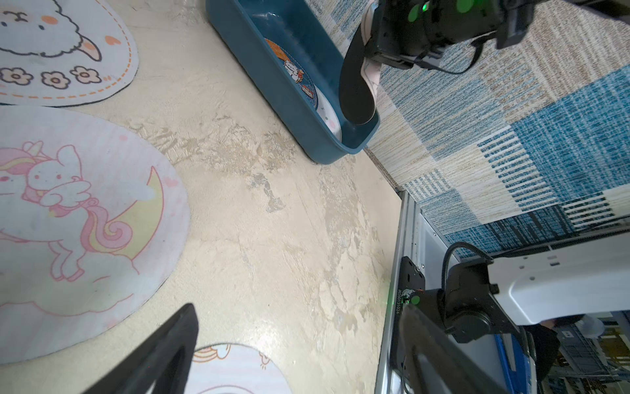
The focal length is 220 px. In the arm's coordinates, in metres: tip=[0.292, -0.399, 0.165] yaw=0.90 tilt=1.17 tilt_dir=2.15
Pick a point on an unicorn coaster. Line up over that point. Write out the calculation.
Unicorn coaster: pixel (77, 219)
Spot straight below the gripper: (205, 333)
Offset right in the picture: about -0.113 m
Offset up in the picture: about 0.066 m
Picture right, in the arm's axes = (cos(yaw), sin(yaw)) = (cos(0.90), sin(0.90)) = (0.622, 0.783)
Picture up, in the arm's axes = (-sin(yaw), cos(yaw)) = (-0.783, 0.622)
Move = offset right * picture right + offset up * picture up = -0.113 * (0.622, 0.783) + 0.066 * (-0.783, 0.622) = (-0.122, -0.047) m
Target = tip + move = (0.292, -0.399) + (-0.122, -0.047) = (0.170, -0.446) m
Length of the move = sqrt((-0.122)^2 + (-0.047)^2) = 0.131 m
Lined up before the move (within 0.02 m)? 0.131 >= 0.02, so no
